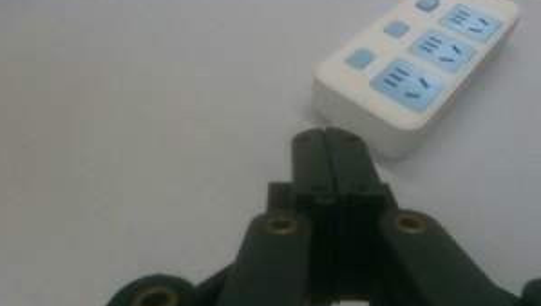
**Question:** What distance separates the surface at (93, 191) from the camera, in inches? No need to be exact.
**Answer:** 8

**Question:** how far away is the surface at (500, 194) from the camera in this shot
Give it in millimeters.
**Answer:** 211

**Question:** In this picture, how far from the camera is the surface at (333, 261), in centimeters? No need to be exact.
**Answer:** 8

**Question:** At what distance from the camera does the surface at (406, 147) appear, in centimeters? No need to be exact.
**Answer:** 21

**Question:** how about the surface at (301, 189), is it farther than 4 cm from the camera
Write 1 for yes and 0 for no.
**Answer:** 1

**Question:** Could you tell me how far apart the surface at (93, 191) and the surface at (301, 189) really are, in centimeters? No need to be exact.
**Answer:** 16

